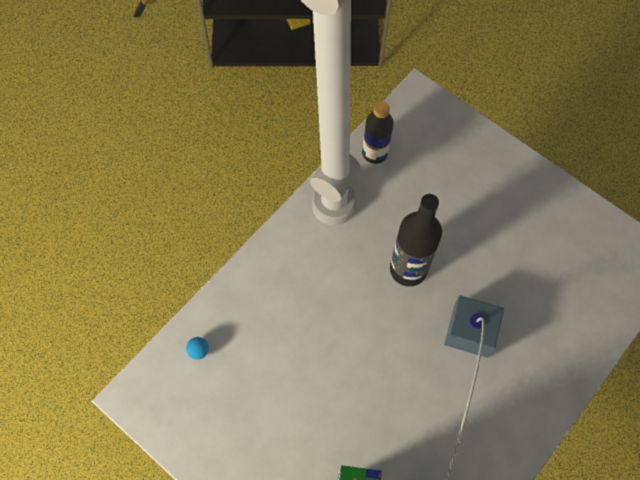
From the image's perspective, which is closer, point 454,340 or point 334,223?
point 454,340

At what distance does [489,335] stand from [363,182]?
0.418 meters

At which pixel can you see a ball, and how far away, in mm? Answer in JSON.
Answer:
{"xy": [197, 348], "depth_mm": 1464}

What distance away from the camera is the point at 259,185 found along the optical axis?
2.391 meters

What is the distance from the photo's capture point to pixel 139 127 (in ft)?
8.090

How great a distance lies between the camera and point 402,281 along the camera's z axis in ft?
5.070

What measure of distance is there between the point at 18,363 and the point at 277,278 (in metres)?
0.985

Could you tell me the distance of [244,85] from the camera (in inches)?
99.74

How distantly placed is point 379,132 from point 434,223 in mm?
280

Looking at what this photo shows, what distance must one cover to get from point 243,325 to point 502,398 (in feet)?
1.662

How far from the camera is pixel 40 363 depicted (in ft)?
7.100

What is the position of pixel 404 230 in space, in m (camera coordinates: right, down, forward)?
(0.148, -0.017, 1.391)

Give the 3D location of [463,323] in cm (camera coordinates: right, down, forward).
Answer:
(26.5, 15.4, 146.4)

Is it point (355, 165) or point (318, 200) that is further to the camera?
point (318, 200)

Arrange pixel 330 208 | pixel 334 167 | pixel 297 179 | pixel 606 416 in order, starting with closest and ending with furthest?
pixel 334 167, pixel 330 208, pixel 606 416, pixel 297 179

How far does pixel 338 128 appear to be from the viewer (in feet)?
4.316

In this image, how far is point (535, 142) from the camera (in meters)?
2.464

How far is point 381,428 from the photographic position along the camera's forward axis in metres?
1.451
